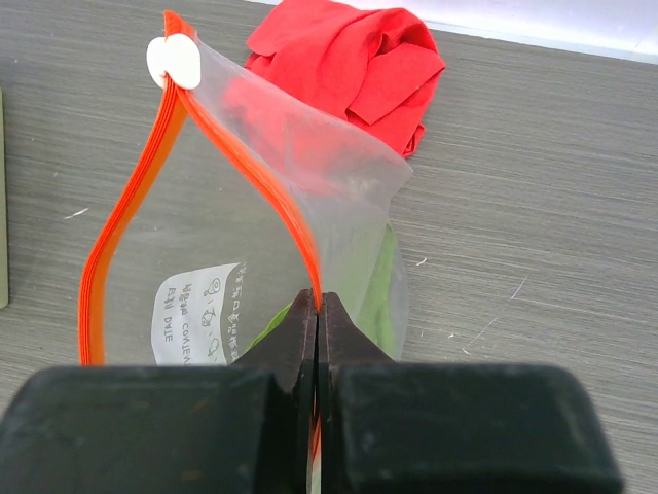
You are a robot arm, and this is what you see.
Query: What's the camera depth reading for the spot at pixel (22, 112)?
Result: Around 444 mm
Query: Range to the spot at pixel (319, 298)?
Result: Around 130 mm
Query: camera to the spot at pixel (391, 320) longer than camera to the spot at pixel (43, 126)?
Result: No
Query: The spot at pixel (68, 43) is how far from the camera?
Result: Around 483 mm
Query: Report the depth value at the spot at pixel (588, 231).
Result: Around 396 mm
